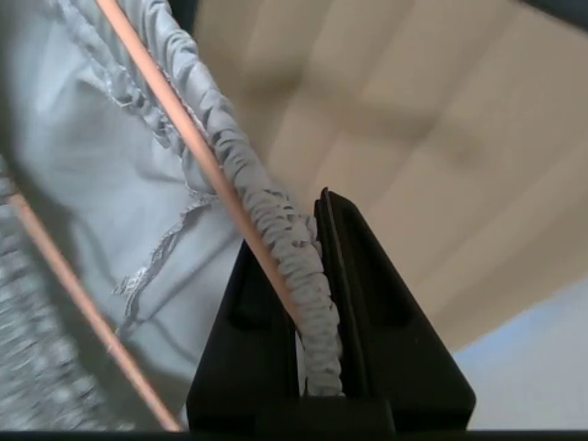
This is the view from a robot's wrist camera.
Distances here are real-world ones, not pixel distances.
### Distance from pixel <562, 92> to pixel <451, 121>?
138 millimeters

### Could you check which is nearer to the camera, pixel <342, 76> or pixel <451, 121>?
pixel <342, 76>

